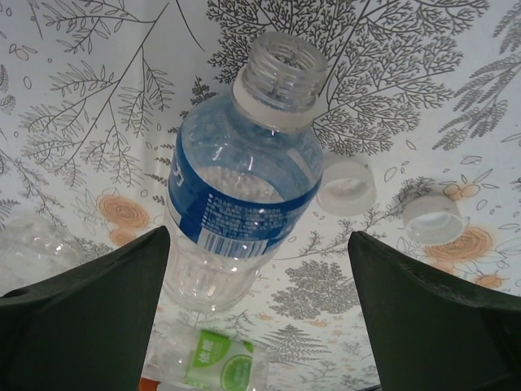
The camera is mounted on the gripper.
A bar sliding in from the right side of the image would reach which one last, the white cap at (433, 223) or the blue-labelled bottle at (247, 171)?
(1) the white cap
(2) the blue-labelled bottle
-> 2
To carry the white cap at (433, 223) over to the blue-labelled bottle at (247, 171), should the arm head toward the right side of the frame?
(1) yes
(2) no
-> 2
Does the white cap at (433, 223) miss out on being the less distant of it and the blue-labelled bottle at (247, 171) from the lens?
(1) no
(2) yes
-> 2
